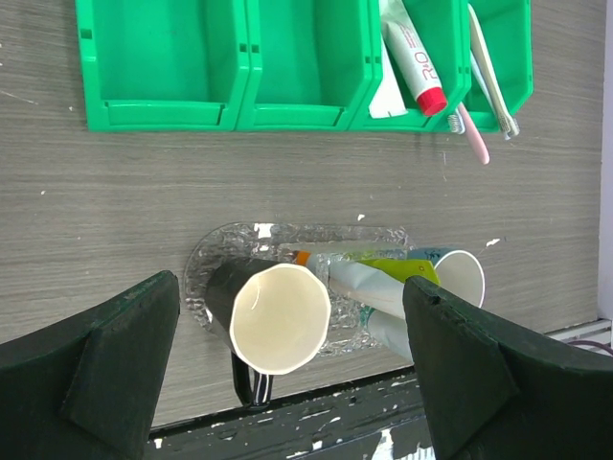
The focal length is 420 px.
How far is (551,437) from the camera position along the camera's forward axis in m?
0.07

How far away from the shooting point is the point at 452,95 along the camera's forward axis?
1.469 feet

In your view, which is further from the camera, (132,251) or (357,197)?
(357,197)

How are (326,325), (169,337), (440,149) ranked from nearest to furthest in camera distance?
(169,337), (326,325), (440,149)

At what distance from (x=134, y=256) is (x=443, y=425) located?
0.32 m

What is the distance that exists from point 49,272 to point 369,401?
0.37 m

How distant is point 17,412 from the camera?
0.06 meters

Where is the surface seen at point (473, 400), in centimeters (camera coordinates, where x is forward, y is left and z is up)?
(9.2, -3.7, -3.8)

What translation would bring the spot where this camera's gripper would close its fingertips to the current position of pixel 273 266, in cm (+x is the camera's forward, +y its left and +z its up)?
(15.4, 1.8, -0.8)

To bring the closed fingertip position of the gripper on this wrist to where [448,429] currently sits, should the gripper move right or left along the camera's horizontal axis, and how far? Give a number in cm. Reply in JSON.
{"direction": "right", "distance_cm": 4.3}

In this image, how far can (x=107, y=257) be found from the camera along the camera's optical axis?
35.5 centimetres

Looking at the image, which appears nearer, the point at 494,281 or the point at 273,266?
the point at 273,266

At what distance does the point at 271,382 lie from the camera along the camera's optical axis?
319 millimetres

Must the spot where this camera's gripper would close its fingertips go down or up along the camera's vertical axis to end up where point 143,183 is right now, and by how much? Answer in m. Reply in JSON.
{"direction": "up", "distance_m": 0.060}

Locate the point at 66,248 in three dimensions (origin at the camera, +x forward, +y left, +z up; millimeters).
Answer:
(339, 201, -16)

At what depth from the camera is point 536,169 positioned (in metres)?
0.64

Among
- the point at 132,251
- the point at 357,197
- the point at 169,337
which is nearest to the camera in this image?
the point at 169,337

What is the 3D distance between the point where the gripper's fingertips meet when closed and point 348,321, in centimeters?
23.8

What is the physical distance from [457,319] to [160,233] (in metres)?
0.32

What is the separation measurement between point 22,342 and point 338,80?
38.6 centimetres

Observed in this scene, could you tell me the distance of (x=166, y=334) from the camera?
0.437 ft

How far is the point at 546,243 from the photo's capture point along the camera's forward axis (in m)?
0.66

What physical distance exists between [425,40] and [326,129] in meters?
0.17

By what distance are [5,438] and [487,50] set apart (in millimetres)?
610

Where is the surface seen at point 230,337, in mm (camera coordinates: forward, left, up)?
(291, 54, -76)

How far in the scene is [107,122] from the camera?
318 millimetres

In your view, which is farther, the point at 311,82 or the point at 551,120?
the point at 551,120
